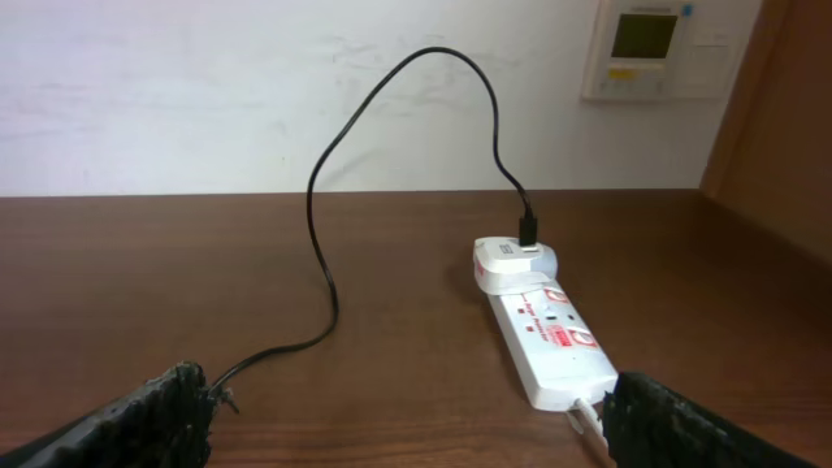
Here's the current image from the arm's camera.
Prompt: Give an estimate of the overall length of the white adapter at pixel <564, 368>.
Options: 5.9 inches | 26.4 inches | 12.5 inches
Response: 5.9 inches

